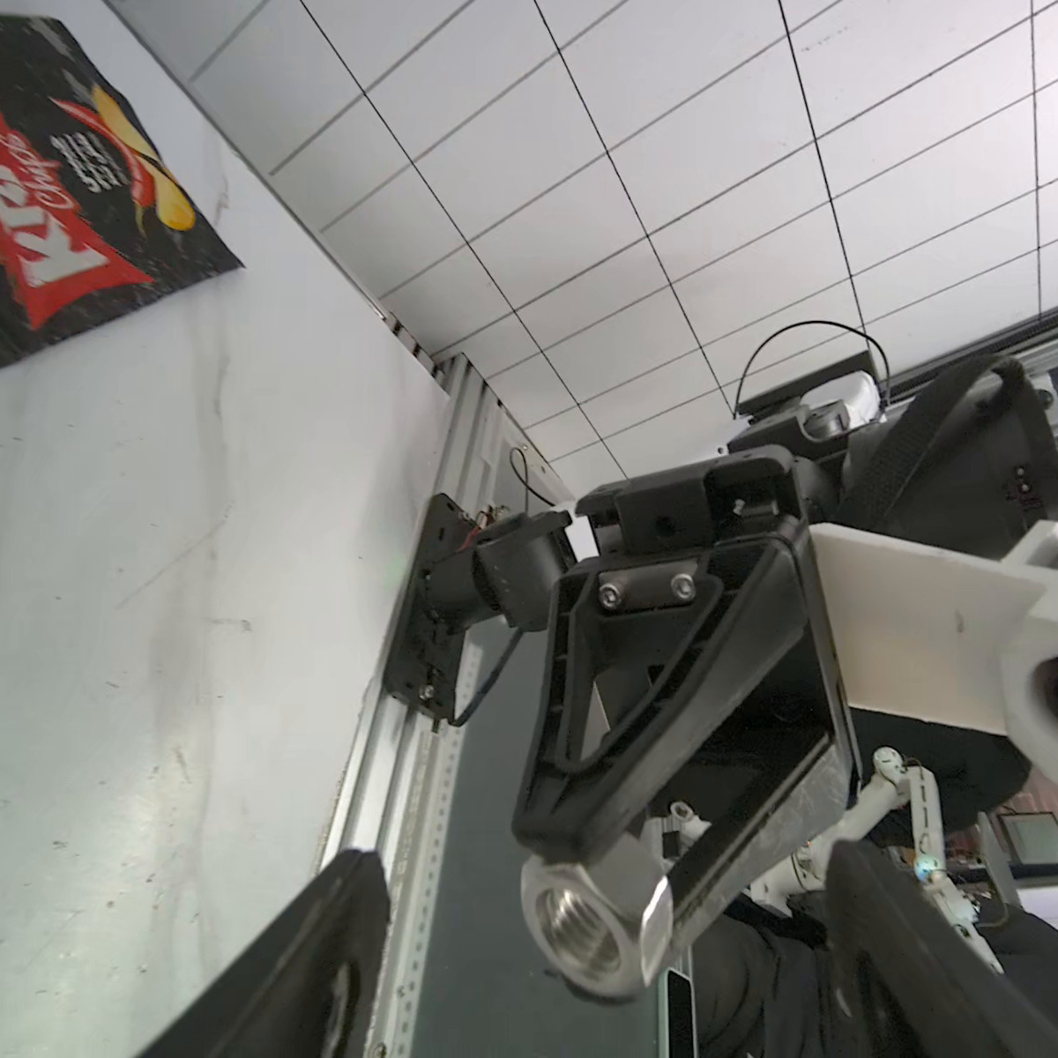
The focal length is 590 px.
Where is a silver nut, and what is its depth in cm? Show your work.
Pixel: (599, 909)
Edge pixels: (535, 937), (672, 904)
Size in pixels = √((672 - 535)² + (937 - 904)²) = 141 px
True size ≈ 2.7 cm
Distance from the camera = focal length · true size / size in pixels = 590 · 2.7 / 141 = 11.3 cm
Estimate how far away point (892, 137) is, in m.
0.537
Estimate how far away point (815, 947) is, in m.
0.908
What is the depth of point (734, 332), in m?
0.679
